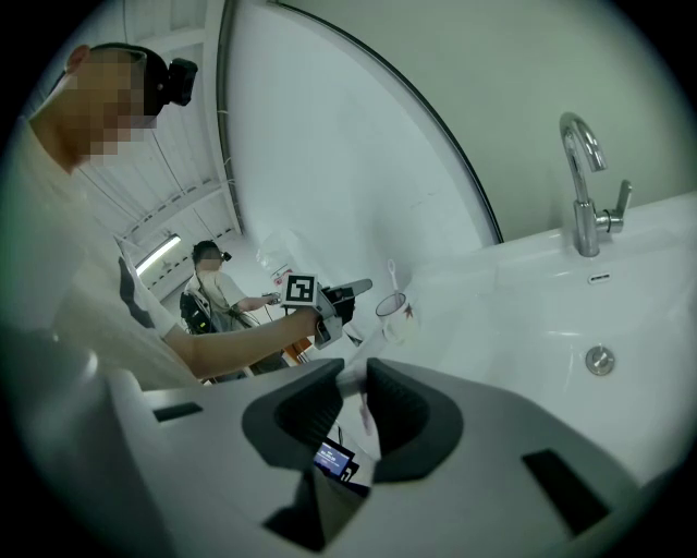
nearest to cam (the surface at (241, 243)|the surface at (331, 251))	The surface at (331, 251).
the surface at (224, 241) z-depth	323 cm.
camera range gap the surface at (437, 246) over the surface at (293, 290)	17 cm.
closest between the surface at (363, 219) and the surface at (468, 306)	The surface at (468, 306).
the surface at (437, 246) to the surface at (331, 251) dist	64 cm.
